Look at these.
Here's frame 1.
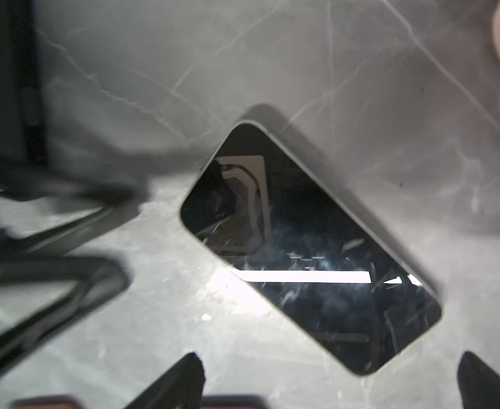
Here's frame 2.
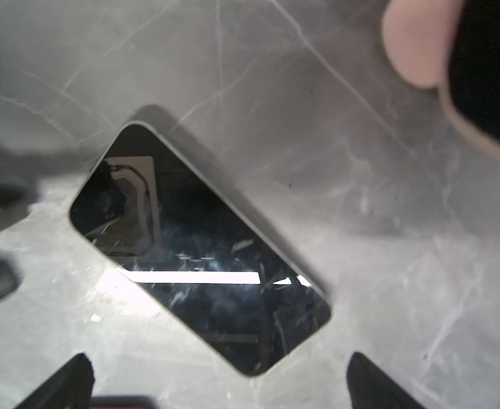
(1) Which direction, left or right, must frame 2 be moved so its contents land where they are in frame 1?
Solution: right
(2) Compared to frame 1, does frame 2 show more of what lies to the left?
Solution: no
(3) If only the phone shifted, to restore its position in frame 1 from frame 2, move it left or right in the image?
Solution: right
